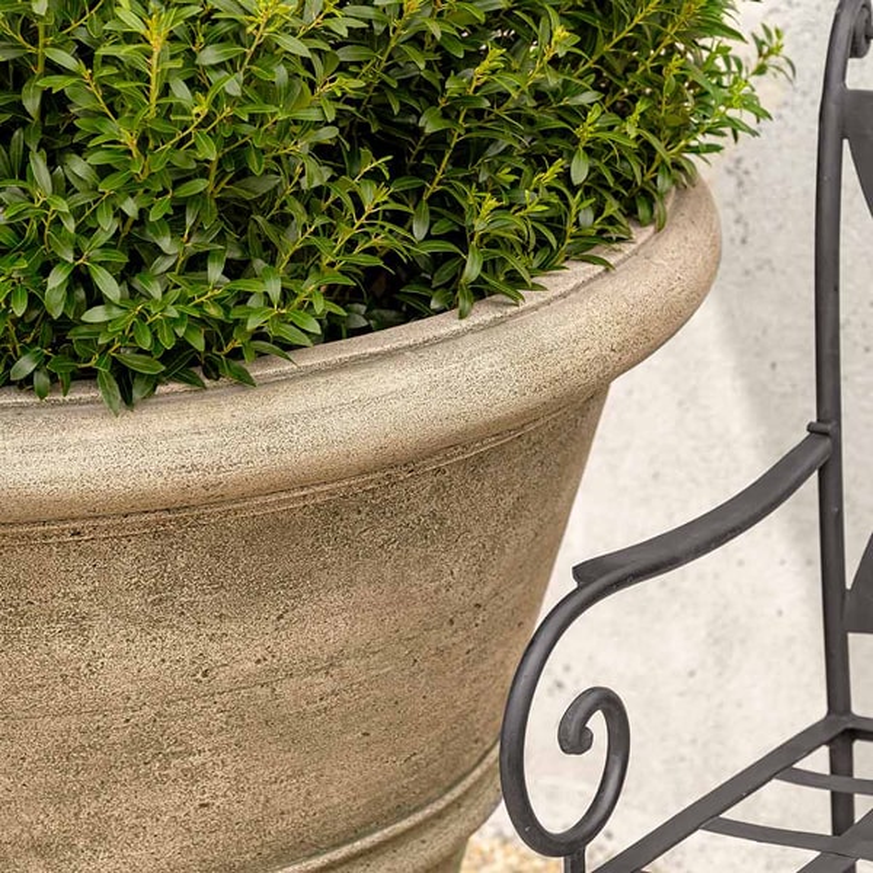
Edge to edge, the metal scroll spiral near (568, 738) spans 0.3 feet.
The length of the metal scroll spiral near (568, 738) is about 0.7 feet.
